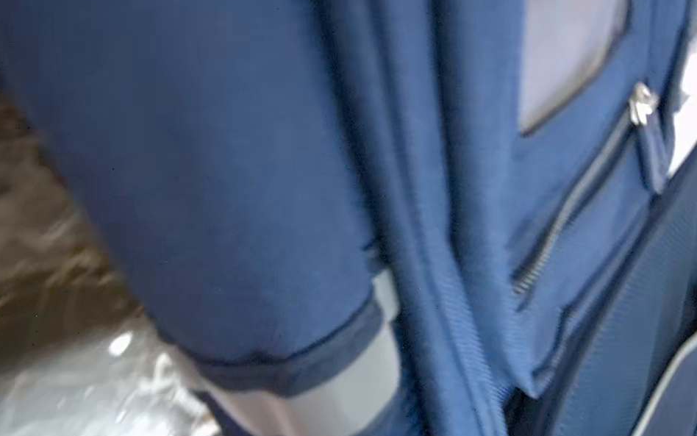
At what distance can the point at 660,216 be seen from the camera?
169 mm

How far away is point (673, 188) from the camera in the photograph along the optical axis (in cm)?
17.5

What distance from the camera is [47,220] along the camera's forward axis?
0.321ft

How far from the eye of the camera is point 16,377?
9.8 cm

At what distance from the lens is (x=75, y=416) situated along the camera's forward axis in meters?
0.11

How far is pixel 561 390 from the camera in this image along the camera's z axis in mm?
143

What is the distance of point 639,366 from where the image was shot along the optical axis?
0.19m

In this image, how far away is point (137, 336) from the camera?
11.1 cm

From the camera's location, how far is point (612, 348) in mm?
162
